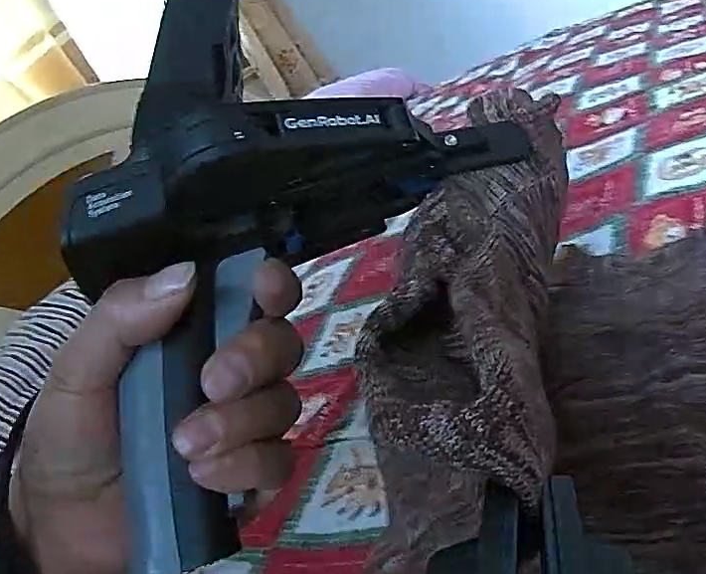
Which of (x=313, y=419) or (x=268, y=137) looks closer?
(x=268, y=137)

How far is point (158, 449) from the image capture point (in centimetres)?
19.1

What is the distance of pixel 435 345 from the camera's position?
0.16 m

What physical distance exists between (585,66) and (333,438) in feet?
2.29

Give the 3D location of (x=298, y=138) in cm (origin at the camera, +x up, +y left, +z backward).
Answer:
(4.5, 1.8, -18.2)

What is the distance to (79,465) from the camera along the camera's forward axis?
197 mm

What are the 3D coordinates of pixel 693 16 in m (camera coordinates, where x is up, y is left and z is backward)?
(0.440, -0.497, -0.775)

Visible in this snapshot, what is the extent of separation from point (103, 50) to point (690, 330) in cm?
176.9

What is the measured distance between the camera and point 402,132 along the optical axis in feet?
0.65

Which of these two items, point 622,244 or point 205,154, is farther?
point 622,244

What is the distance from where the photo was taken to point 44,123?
1290 millimetres

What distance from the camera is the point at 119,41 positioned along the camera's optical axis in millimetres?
1665

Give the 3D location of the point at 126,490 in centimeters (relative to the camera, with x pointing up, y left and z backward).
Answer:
(-6.6, 8.1, -19.2)

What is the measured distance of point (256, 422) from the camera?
196 millimetres

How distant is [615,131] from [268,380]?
1.555 ft

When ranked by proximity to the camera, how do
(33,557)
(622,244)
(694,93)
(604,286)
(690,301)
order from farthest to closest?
(694,93), (622,244), (604,286), (690,301), (33,557)

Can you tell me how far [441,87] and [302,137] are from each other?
1.27 m

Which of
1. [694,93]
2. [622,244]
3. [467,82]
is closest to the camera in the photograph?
[622,244]

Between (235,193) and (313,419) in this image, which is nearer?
(235,193)

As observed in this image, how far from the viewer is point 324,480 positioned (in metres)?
0.37

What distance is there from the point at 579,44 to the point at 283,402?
1.00 meters

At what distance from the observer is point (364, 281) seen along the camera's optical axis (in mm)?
584

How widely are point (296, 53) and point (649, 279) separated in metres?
1.77
